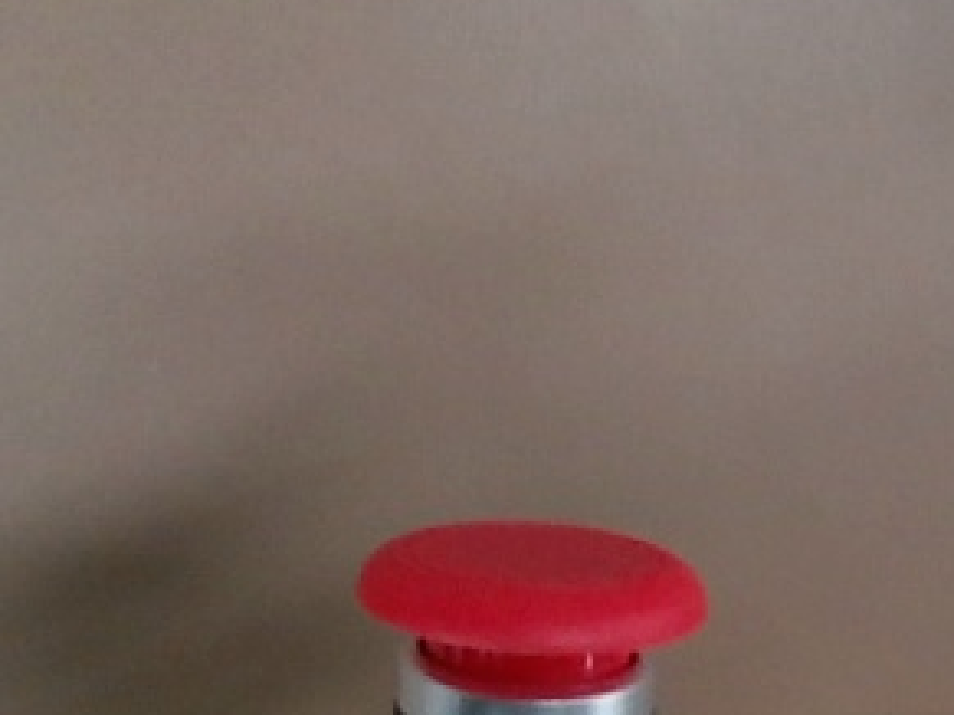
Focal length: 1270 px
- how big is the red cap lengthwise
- Roughly 3.6 cm.
